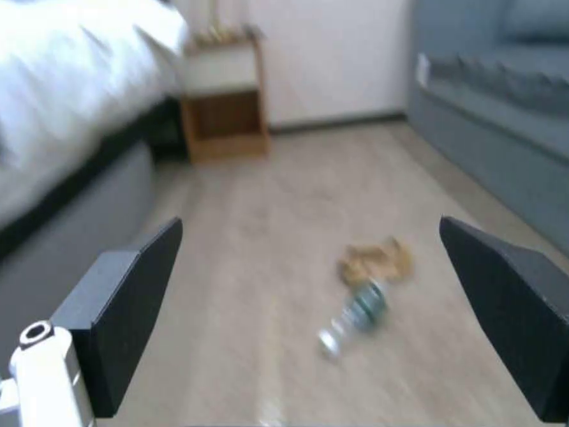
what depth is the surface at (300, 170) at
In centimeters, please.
Around 142.3 cm

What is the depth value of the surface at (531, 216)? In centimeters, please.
Around 86.9 cm

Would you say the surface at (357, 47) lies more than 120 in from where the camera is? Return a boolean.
False

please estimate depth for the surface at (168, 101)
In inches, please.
Around 58.3 in

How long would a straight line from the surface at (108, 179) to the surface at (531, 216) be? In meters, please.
Around 1.237 m

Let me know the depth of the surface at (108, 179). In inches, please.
Around 37.5 in

